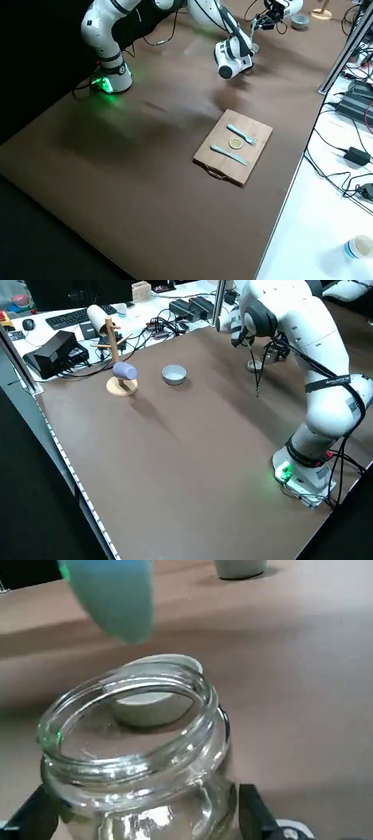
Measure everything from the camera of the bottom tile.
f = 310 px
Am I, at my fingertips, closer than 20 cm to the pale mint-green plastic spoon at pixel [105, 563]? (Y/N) Y.
